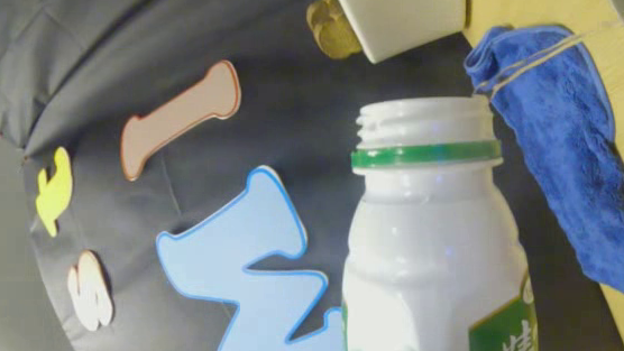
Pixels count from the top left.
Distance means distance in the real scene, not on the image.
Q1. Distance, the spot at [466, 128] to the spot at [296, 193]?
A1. Straight line: 45.8 cm.

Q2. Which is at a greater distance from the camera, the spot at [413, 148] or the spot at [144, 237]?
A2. The spot at [144, 237] is deeper.

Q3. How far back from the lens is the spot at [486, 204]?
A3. That's 8.0 cm.

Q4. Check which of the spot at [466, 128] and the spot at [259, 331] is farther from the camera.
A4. The spot at [259, 331] sits farther back.

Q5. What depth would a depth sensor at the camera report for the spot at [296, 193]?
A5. Close to 53.1 cm.

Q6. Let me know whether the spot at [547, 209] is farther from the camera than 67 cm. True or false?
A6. false

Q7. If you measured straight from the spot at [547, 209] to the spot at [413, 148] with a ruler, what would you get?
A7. Around 42.9 cm.

